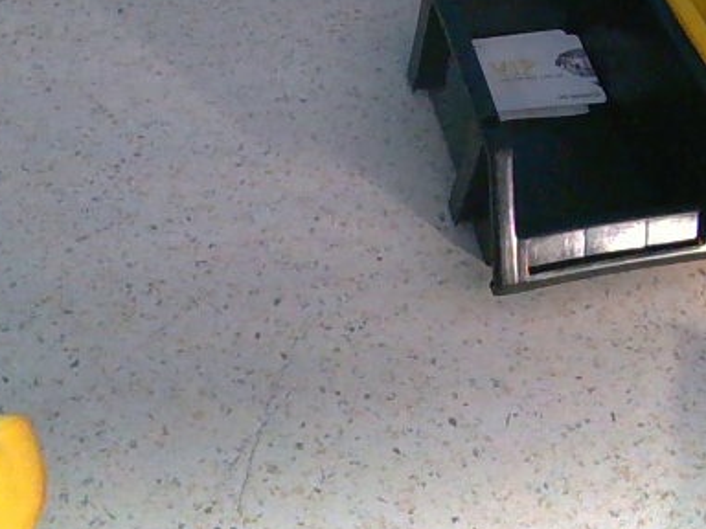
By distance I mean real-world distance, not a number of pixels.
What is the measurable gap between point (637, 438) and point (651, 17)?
0.205 meters

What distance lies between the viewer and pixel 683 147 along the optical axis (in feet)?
1.114

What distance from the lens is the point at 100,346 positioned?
0.327 meters

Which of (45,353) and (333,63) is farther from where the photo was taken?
(333,63)

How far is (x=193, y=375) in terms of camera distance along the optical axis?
32.3cm

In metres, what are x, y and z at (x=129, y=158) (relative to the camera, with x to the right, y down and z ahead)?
(-0.117, -0.056, 0.376)

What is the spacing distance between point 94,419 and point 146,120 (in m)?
0.163

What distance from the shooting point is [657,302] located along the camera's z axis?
0.352 m

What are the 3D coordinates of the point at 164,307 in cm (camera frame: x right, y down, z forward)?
(-8.7, 1.9, 33.7)

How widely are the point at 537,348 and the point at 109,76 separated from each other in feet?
0.903

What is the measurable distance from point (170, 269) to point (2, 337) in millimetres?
77

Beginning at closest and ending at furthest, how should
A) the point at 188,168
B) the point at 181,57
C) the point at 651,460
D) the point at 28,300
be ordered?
1. the point at 651,460
2. the point at 28,300
3. the point at 188,168
4. the point at 181,57

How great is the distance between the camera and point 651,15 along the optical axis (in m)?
0.345

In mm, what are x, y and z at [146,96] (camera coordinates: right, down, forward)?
(-115, -94, 396)

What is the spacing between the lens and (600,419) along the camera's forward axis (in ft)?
1.058

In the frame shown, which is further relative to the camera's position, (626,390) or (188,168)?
(188,168)

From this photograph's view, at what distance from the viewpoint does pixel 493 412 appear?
12.68 inches

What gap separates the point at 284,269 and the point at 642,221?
16.9 centimetres

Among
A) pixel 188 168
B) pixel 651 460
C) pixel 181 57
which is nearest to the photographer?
pixel 651 460

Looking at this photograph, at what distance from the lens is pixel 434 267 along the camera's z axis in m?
0.355

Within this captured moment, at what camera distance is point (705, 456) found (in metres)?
0.317

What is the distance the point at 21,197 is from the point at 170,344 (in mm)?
113

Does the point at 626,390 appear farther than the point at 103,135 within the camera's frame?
No
